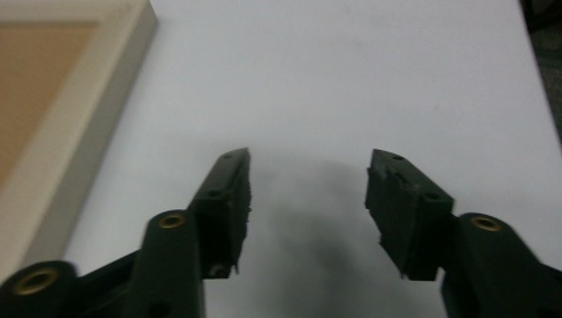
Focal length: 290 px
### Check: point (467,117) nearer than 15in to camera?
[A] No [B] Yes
B

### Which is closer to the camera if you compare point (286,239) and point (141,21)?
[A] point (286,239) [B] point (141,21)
A

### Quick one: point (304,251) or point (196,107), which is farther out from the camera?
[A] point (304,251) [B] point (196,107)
B

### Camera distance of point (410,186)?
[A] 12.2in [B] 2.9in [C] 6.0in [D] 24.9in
B

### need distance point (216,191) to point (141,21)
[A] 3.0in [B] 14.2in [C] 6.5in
C

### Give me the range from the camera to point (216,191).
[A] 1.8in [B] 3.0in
B

